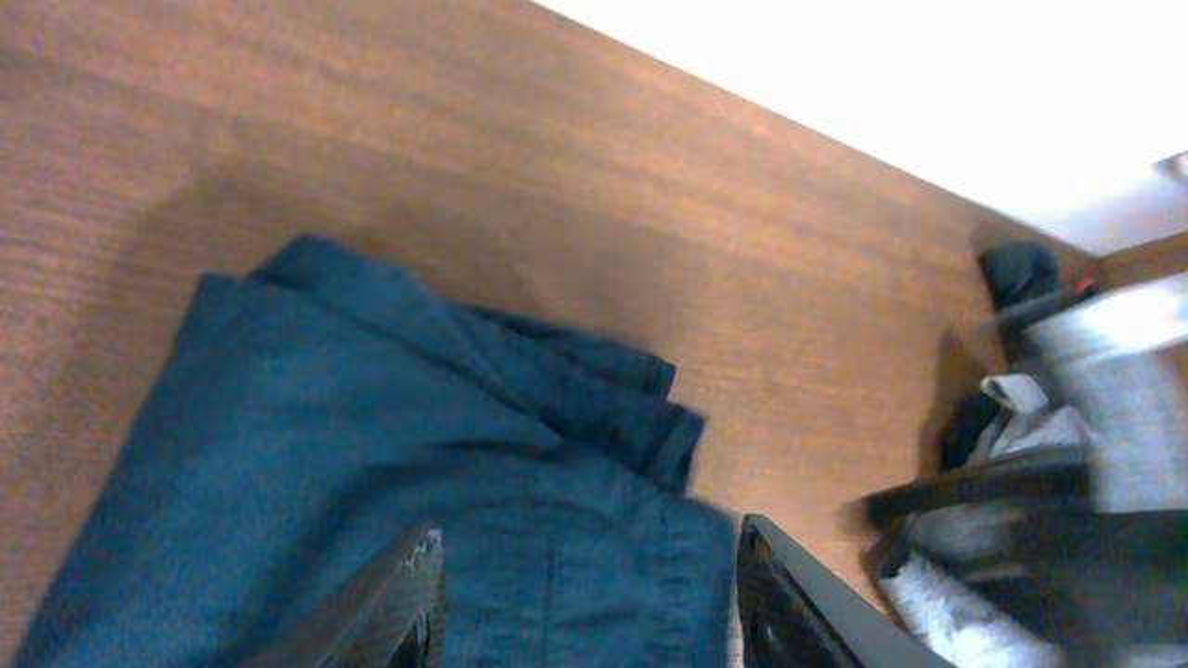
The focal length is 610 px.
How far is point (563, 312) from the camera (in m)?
0.354
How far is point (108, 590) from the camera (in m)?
0.214
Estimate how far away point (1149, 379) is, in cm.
20.3
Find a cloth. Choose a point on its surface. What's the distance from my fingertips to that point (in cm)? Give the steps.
Where the fingertips would meet: at (589, 548), depth ≈ 9.5 cm
Cloth: at (364, 409), depth ≈ 27.3 cm
Ahead = object depth - fingertip depth = 27.3 - 9.5 = 17.8 cm
Right of the fingertips ≈ -10.3 cm
Down from the fingertips ≈ 0.0 cm
Total distance = √(ahead² + right² + down²) = √(17.8² + (-10.3)² + 0.0²) = 20.6 cm
